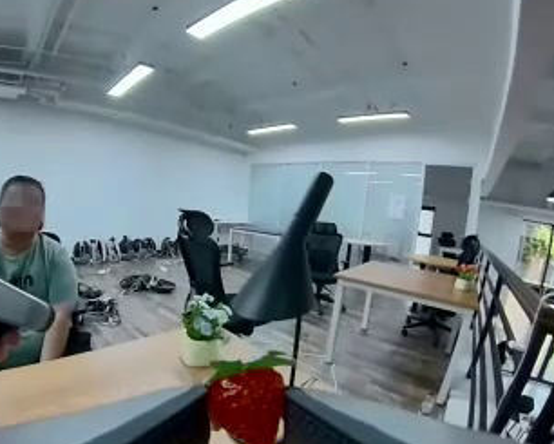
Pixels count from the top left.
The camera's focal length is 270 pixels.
* **depth of the red strawberry located at (248,405):** 9 centimetres
* **the spot at pixel (176,104) range from camera:** 539 centimetres
* **farther-by the spot at pixel (306,49) vs the spot at pixel (279,403):** 377 centimetres
* **sensor-to-spot at pixel (377,160) distance:** 518 centimetres
* **the spot at pixel (60,354) z-depth:** 80 centimetres
* **viewer distance to the spot at pixel (446,187):** 459 centimetres
